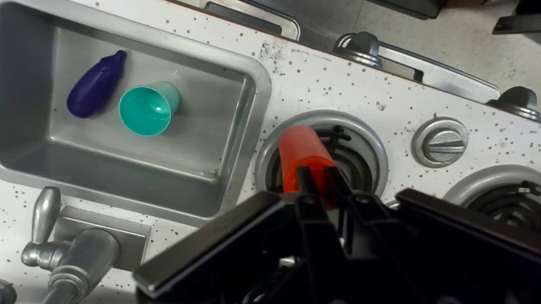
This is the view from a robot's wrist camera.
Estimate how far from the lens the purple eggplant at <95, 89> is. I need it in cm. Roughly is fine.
34

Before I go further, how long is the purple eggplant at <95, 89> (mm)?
88

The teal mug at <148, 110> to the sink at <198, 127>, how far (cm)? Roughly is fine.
6

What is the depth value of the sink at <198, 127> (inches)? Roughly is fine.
14

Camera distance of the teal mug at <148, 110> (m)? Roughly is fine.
0.33

